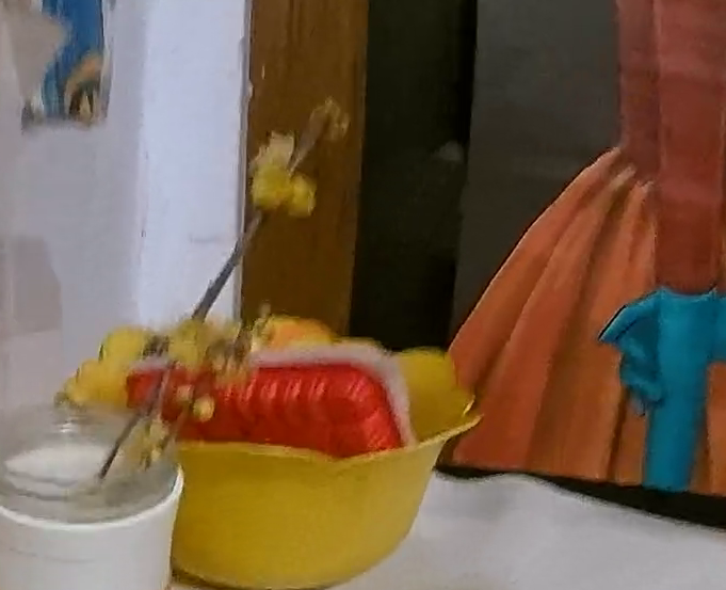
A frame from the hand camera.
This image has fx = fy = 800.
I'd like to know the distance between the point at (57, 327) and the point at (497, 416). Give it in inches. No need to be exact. 21 inches
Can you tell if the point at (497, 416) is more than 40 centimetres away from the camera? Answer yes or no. Yes
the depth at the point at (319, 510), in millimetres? 346 millimetres
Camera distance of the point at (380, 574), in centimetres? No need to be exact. 42 centimetres
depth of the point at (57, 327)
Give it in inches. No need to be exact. 15 inches
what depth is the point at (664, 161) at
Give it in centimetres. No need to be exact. 76 centimetres
